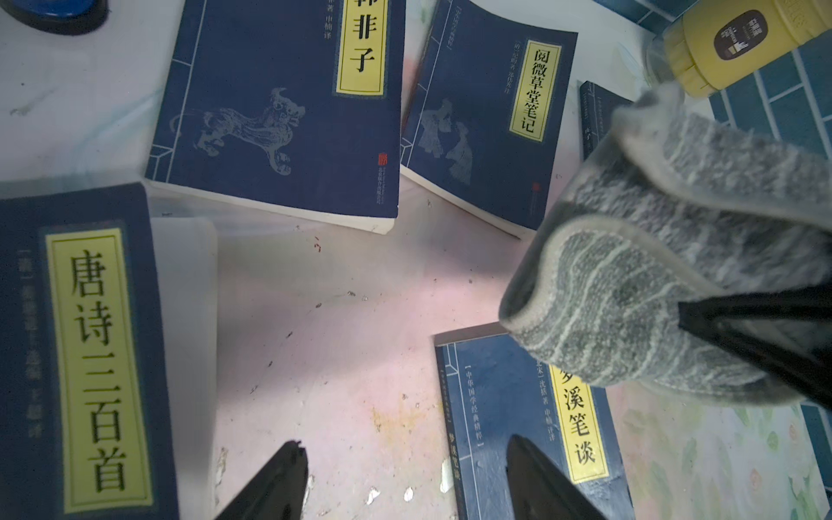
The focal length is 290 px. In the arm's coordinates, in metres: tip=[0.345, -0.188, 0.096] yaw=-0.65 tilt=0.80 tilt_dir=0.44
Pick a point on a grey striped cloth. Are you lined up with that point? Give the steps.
Grey striped cloth: pixel (691, 212)
Where the gripper would land, going straight down: (344, 402)
Error right in the image ≈ 0.068 m
Error up in the image ≈ 0.066 m
Image right, in the arm's axes = (cos(yaw), sin(yaw)) = (cos(-0.65), sin(-0.65)) = (0.796, -0.605)
Image up, in the arm's axes = (-sin(yaw), cos(yaw)) = (0.605, 0.796)
Move = error right * image right + error up * image up = 0.068 * (0.796, -0.605) + 0.066 * (0.605, 0.796) = (0.094, 0.011) m
Target = tip + move = (0.345, -0.188) + (0.094, 0.011) = (0.439, -0.177) m
Distance to move = sqrt(0.094^2 + 0.011^2) = 0.095 m
Lined up (within 0.02 m)? 0.095 >= 0.02, so no
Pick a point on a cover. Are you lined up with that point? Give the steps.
Cover: pixel (489, 94)
Where the gripper would land, going straight down: (344, 402)
Error right in the image ≈ 0.109 m
Error up in the image ≈ 0.222 m
Image right, in the arm's axes = (cos(yaw), sin(yaw)) = (cos(-0.65), sin(-0.65)) = (0.796, -0.605)
Image up, in the arm's axes = (-sin(yaw), cos(yaw)) = (0.605, 0.796)
Move = error right * image right + error up * image up = 0.109 * (0.796, -0.605) + 0.222 * (0.605, 0.796) = (0.221, 0.111) m
Target = tip + move = (0.345, -0.188) + (0.221, 0.111) = (0.566, -0.077) m
Distance to move = sqrt(0.221^2 + 0.111^2) = 0.247 m
Lined up (within 0.02 m)? 0.247 >= 0.02, so no
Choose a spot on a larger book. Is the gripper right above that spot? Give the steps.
Larger book: pixel (278, 132)
Where the gripper would land, going straight down: (344, 402)
Error right in the image ≈ -0.048 m
Error up in the image ≈ 0.143 m
Image right, in the arm's axes = (cos(yaw), sin(yaw)) = (cos(-0.65), sin(-0.65)) = (0.796, -0.605)
Image up, in the arm's axes = (-sin(yaw), cos(yaw)) = (0.605, 0.796)
Move = error right * image right + error up * image up = -0.048 * (0.796, -0.605) + 0.143 * (0.605, 0.796) = (0.048, 0.143) m
Target = tip + move = (0.345, -0.188) + (0.048, 0.143) = (0.393, -0.045) m
Distance to move = sqrt(0.048^2 + 0.143^2) = 0.151 m
Lined up (within 0.02 m)? 0.151 >= 0.02, so no
